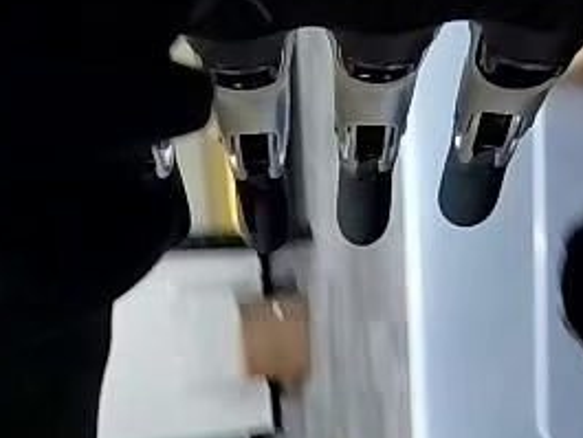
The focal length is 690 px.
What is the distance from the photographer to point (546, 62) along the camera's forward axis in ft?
0.369

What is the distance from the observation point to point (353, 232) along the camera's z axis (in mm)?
183

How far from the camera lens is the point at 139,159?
0.064 metres

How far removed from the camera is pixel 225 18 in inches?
4.14

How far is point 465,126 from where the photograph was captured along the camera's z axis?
0.145 meters

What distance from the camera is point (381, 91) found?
138 millimetres
